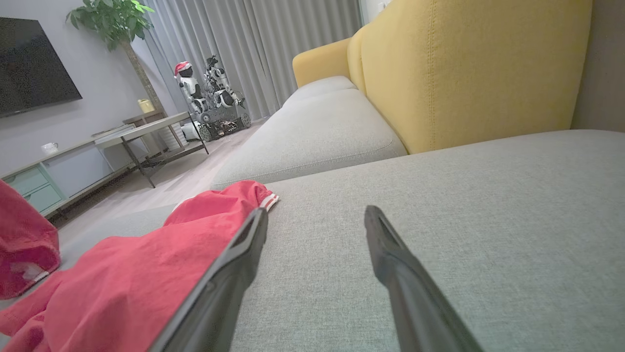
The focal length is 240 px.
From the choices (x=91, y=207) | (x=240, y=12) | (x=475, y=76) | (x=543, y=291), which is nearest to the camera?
(x=543, y=291)

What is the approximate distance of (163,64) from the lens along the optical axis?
349.9 cm

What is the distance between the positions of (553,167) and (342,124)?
1.743ft

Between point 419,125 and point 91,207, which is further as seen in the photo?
point 91,207

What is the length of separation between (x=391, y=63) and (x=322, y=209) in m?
0.549

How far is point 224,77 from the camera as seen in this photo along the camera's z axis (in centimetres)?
312.0

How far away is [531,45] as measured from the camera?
1.290 feet

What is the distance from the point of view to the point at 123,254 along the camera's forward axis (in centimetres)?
20.6

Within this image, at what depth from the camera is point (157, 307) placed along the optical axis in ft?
0.565

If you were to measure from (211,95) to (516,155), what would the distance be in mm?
3650

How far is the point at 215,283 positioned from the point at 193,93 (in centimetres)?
392.7

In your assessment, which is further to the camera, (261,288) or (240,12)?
(240,12)

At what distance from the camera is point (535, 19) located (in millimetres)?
376

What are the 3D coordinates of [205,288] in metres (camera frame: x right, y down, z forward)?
(-0.031, 0.027, 0.069)

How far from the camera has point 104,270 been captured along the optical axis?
0.642 ft

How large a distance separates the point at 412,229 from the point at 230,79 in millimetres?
3967

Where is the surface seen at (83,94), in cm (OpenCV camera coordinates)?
(-238.1, -105.0, 240.1)

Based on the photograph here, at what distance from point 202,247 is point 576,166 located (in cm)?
42.1

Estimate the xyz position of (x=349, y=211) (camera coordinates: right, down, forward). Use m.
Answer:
(0.044, 0.019, 0.289)

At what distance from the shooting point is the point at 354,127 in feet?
2.269

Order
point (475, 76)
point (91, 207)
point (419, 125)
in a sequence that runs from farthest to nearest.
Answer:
point (91, 207) → point (419, 125) → point (475, 76)

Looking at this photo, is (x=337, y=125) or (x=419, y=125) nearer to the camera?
(x=419, y=125)

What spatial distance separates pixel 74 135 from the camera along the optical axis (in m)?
2.271
